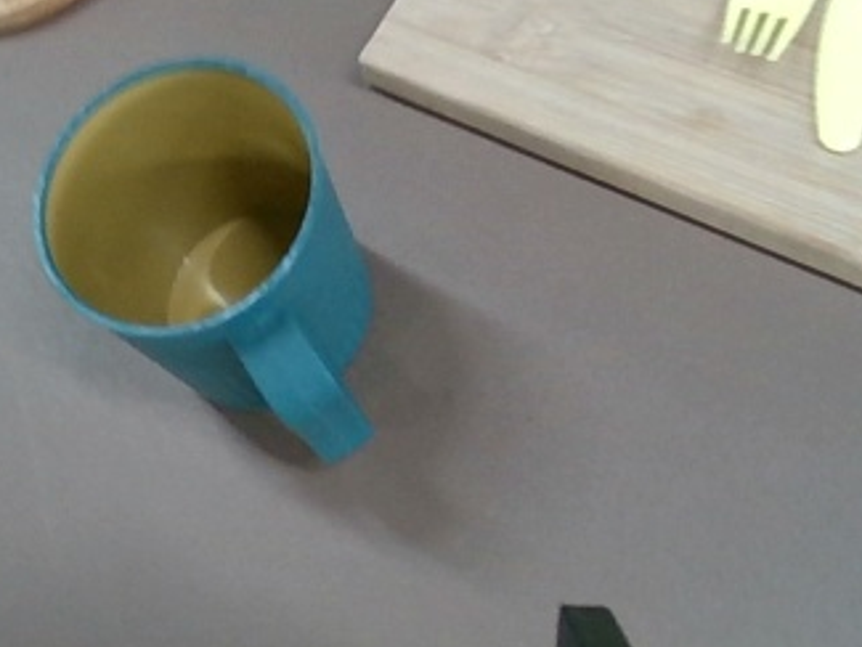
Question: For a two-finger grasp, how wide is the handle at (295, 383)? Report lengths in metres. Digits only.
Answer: 0.018

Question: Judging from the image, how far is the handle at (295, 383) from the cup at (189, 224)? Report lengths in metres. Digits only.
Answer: 0.114

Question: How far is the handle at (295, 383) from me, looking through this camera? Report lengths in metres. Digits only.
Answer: 0.269

